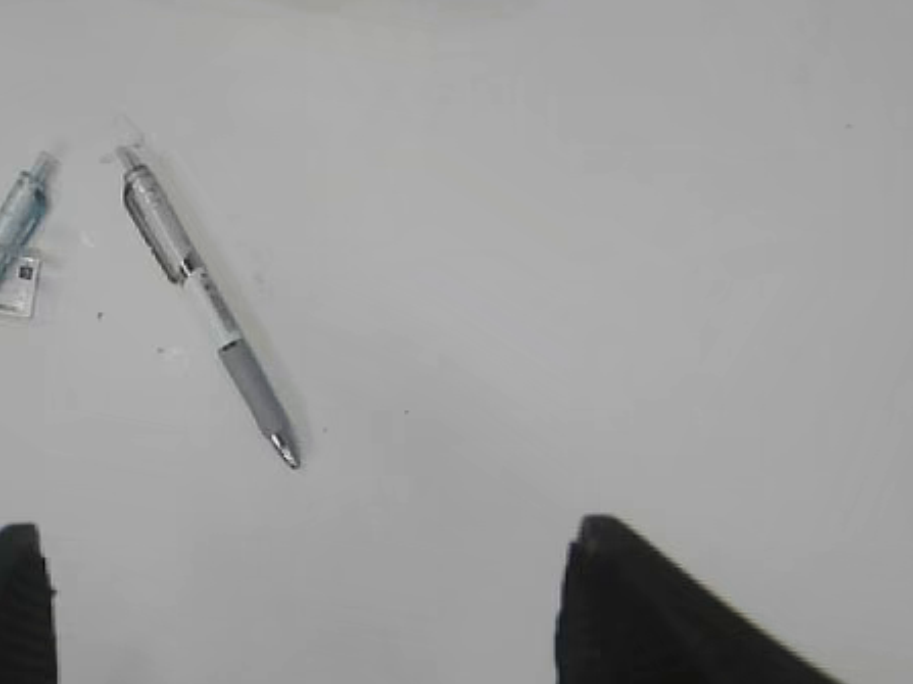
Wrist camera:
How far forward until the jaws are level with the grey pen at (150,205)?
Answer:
29.6 centimeters
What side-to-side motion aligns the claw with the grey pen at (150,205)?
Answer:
5.6 centimeters to the left
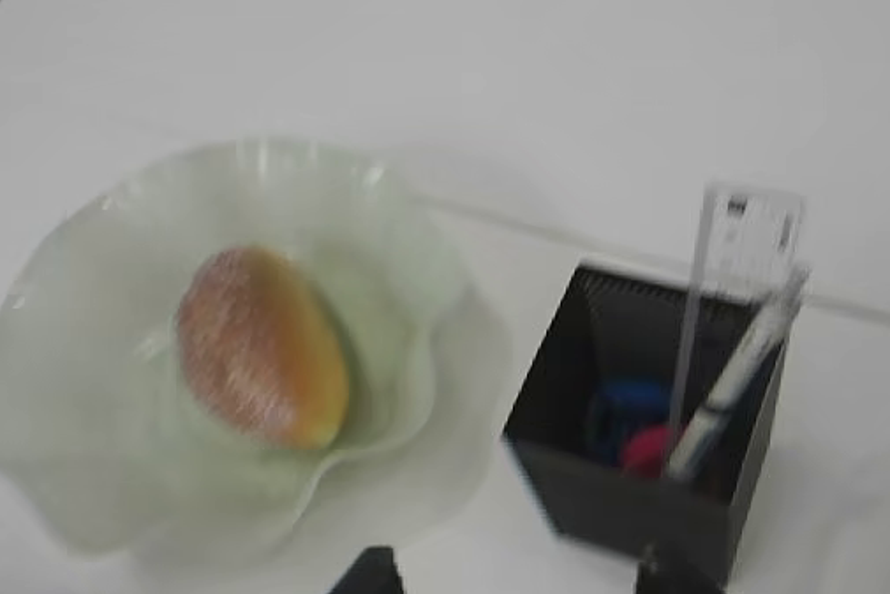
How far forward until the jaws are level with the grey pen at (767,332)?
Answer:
13.8 centimeters
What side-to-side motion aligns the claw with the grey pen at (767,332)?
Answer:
7.8 centimeters to the right
